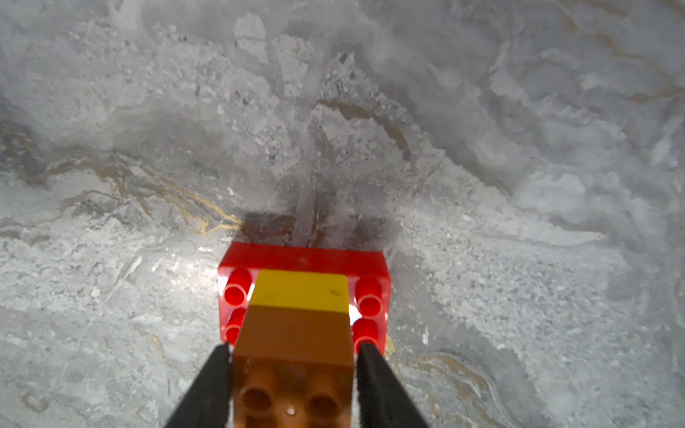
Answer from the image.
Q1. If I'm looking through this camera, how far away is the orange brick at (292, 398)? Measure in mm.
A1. 87 mm

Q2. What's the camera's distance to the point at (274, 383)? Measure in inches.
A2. 3.4 in

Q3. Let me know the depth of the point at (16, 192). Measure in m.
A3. 0.125 m

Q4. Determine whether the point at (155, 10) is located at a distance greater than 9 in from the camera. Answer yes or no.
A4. No

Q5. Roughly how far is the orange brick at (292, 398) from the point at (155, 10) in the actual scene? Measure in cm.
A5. 12.5 cm

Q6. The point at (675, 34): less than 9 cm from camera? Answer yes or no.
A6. No

